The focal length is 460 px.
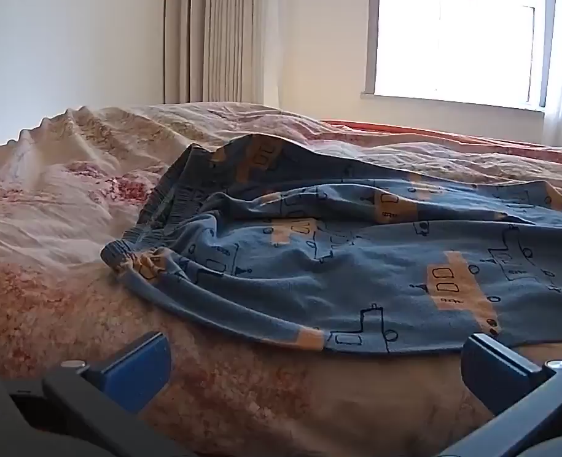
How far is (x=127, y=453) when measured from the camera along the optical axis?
64 millimetres

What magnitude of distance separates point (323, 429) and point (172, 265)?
14.9 centimetres

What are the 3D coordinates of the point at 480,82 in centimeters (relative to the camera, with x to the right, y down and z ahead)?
(156.5, -117.0, 324.0)

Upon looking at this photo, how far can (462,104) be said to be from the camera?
276.7 centimetres

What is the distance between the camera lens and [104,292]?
1.005ft

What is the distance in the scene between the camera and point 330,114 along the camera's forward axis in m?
2.927

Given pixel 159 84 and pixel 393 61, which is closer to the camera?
pixel 159 84

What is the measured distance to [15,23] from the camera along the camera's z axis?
4.700 ft

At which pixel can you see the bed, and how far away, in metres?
(5,268), 0.312 metres

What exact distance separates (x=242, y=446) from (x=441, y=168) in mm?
478

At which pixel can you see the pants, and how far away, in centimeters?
(373, 256), 33.9 centimeters

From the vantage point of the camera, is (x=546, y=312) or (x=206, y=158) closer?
(x=546, y=312)

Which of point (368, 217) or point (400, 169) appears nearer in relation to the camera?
point (368, 217)

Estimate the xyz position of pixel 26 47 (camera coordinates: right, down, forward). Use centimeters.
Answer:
(-104.2, -72.2, 153.4)

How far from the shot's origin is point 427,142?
32.57 inches

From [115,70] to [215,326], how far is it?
238.4 cm

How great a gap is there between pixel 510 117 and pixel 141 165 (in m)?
2.829

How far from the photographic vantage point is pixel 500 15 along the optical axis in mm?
3066

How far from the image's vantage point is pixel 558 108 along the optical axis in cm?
255.4
